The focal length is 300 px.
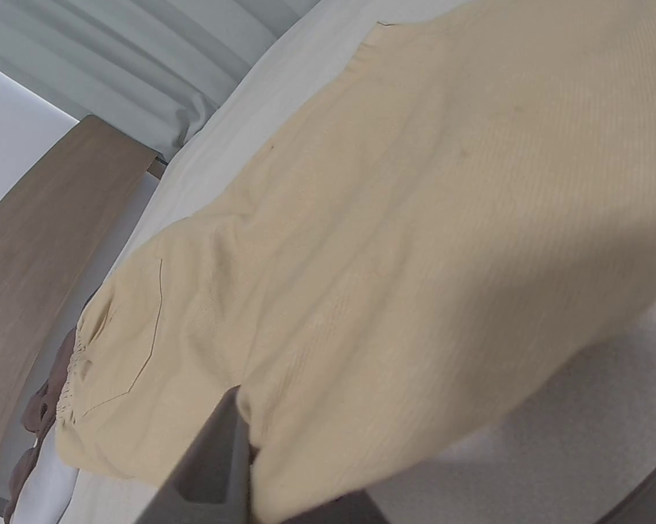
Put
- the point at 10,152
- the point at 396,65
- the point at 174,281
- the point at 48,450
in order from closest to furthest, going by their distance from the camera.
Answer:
the point at 396,65 → the point at 174,281 → the point at 48,450 → the point at 10,152

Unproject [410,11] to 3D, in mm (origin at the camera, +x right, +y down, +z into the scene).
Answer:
(80, -202, 200)

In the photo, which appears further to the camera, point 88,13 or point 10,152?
point 10,152

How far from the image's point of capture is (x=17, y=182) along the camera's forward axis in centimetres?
66.9

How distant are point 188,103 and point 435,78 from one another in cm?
122.7

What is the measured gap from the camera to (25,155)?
0.751 m

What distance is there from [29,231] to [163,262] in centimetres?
98.6

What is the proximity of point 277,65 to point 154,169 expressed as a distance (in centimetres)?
92.7

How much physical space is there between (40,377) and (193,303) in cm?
92.7

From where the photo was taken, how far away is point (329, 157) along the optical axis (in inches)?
5.62

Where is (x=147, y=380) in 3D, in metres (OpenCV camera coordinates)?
(-0.094, 0.067, 0.137)

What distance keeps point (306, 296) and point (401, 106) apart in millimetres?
96

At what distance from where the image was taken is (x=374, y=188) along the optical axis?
10.3 cm

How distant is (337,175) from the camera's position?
0.135 m

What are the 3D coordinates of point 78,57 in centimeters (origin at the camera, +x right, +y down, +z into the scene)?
(-94.8, -81.2, 73.7)

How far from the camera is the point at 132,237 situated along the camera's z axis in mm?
793

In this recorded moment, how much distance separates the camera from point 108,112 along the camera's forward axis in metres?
0.934

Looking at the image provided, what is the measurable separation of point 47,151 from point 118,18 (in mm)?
597

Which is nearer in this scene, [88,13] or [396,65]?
[396,65]

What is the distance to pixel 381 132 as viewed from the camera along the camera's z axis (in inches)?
5.04

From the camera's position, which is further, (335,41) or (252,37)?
(252,37)

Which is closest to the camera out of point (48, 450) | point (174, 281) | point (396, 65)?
point (396, 65)

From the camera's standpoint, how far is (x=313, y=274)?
0.099 m
